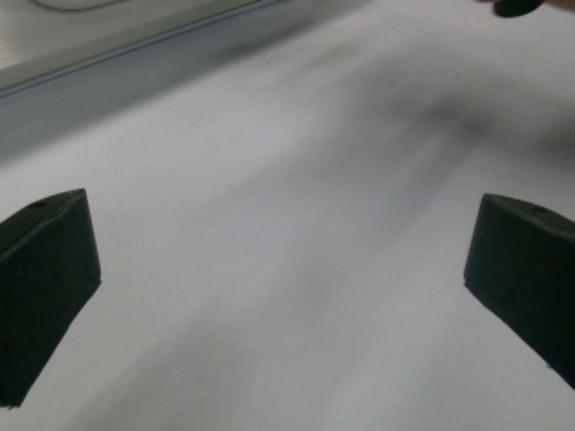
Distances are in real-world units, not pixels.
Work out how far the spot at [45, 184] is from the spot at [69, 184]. roughly 10 mm
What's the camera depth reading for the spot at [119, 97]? roughly 206 mm
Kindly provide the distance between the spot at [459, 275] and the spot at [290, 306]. roughly 81 mm
